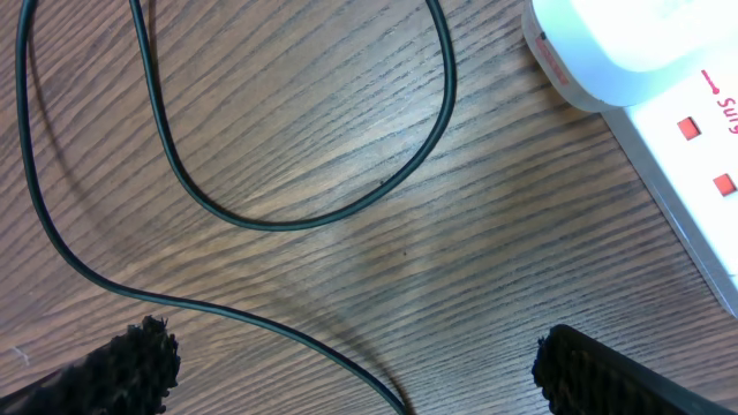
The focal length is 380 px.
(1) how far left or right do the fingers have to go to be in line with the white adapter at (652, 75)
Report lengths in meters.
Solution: right: 0.074 m
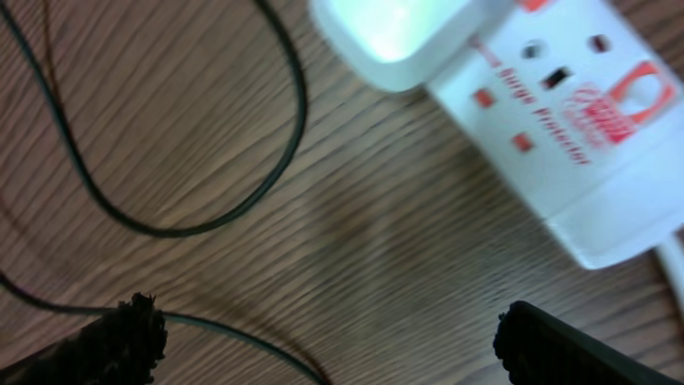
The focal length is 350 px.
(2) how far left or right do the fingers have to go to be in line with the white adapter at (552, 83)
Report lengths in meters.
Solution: right: 0.078 m
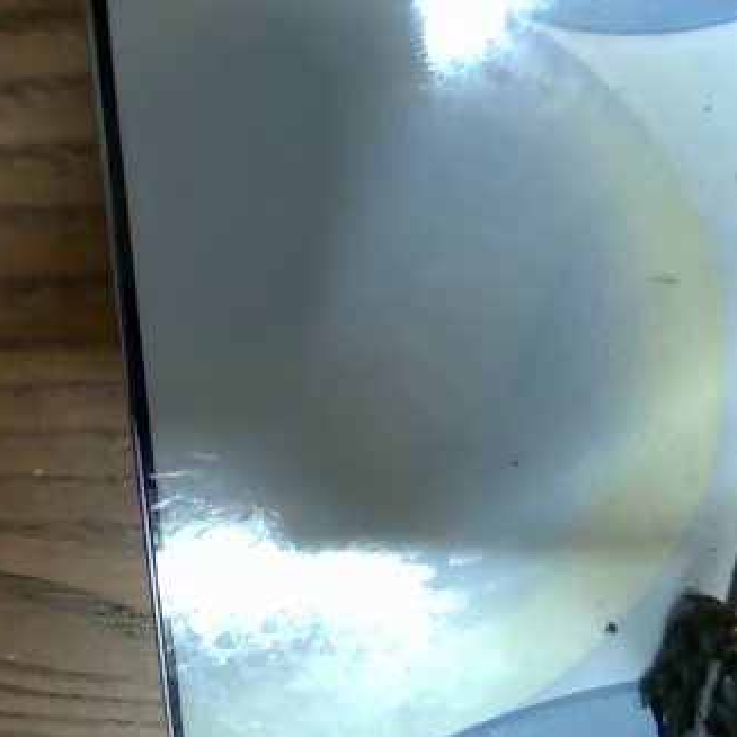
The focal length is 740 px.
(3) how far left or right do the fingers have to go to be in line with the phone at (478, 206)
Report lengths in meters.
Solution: right: 0.025 m
